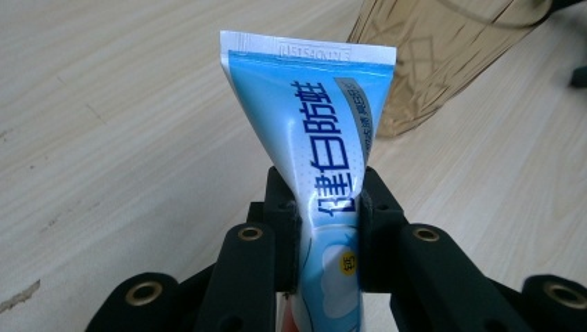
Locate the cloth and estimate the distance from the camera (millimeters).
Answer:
can't see any cloth
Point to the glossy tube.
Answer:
(321, 159)
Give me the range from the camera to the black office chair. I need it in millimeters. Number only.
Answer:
not found
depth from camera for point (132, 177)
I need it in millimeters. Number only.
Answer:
166
